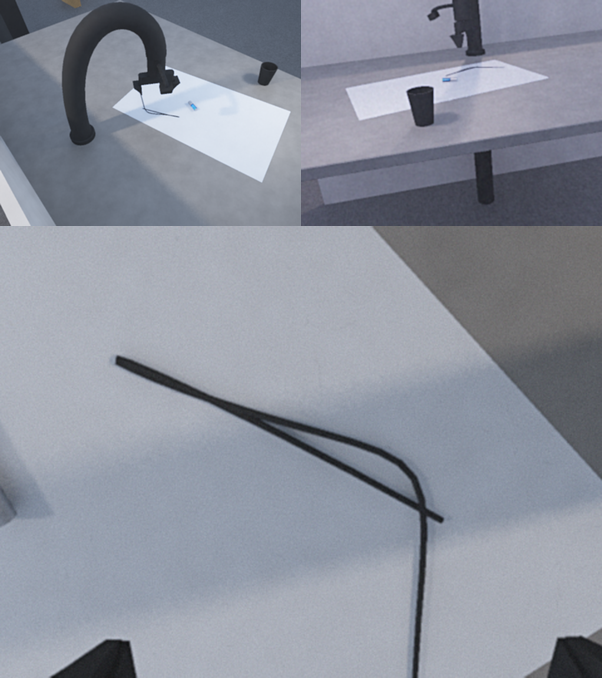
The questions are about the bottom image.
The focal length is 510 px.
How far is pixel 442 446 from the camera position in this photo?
0.215 metres

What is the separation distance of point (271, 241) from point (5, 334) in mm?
106

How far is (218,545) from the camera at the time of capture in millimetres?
234

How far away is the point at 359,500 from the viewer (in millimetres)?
225

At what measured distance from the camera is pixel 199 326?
0.629 feet

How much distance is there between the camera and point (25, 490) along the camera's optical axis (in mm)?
220

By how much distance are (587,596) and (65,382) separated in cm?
25.6

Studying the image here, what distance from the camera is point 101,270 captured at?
182 mm

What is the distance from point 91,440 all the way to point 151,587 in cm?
7.8

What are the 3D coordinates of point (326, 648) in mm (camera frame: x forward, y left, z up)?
(262, -13, -100)

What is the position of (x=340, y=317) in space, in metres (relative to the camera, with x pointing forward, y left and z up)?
(0.191, -0.015, 0.050)

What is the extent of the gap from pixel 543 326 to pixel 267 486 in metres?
0.125

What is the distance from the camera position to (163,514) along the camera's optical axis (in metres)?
0.226

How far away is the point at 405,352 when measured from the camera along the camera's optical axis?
197 millimetres

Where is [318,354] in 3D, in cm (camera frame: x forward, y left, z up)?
(19.7, -0.7, 3.7)

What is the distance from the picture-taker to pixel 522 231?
0.180m

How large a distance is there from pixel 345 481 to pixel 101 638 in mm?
148
